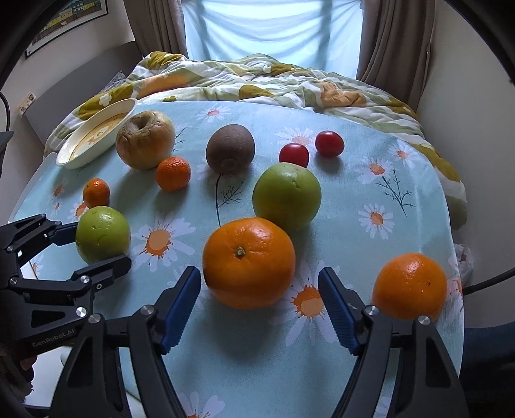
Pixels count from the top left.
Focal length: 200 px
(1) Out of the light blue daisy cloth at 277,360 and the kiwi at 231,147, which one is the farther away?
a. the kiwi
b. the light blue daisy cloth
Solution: a.
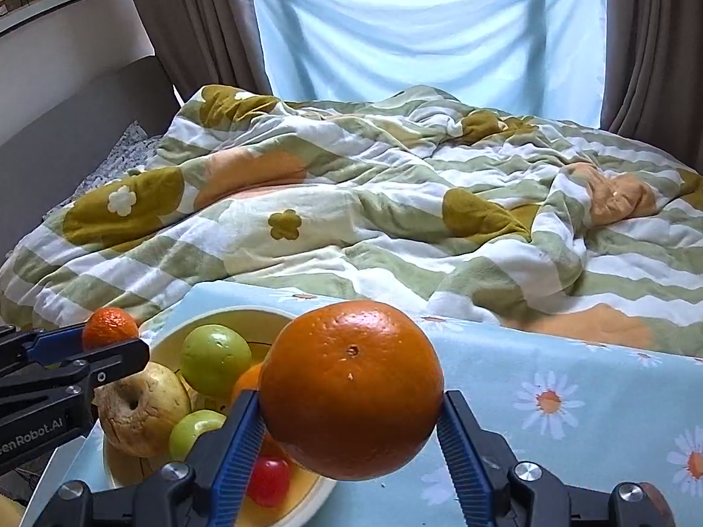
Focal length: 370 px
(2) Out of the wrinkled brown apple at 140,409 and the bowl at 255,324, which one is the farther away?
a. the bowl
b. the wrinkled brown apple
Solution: a.
